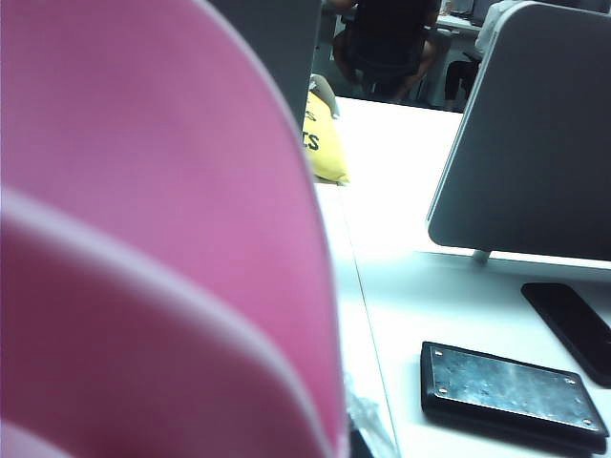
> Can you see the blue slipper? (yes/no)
no
> From the camera, how far is the flat black rectangular plate at 510,392? [centimetres] Number only. Write not visible for anything that's not in the picture.
42.2
> Does this frame include the thin black handset? (yes/no)
yes
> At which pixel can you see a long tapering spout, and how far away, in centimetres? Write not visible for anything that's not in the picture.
not visible
> Point to a tape measure. Write not visible for anything that's not in the picture.
not visible
